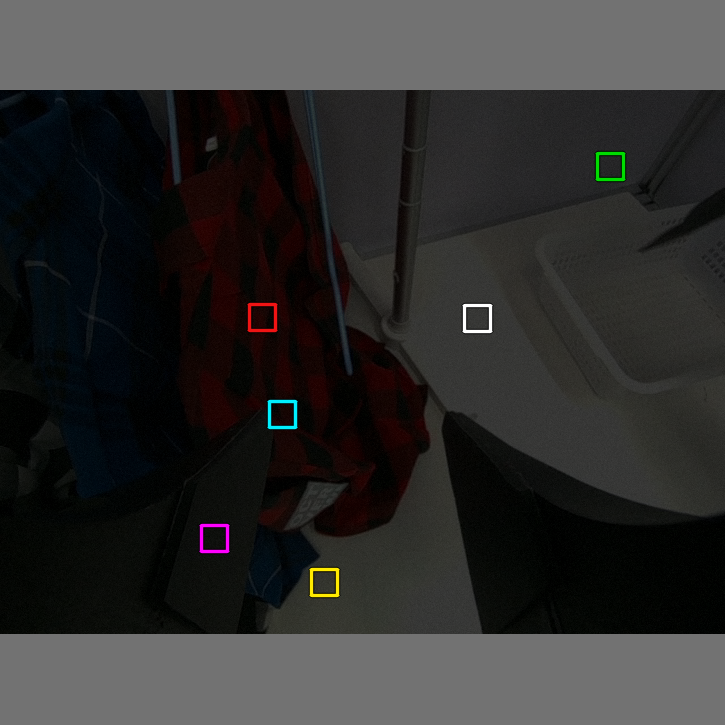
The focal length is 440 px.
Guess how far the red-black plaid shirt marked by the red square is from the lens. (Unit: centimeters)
~38.2 cm
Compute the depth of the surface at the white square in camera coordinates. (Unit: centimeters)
~68.8 cm
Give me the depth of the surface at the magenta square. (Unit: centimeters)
~9.3 cm
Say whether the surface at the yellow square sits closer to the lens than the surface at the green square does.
Yes
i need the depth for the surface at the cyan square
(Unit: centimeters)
~42.2 cm
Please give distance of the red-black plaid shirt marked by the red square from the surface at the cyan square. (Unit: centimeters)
~9.8 cm
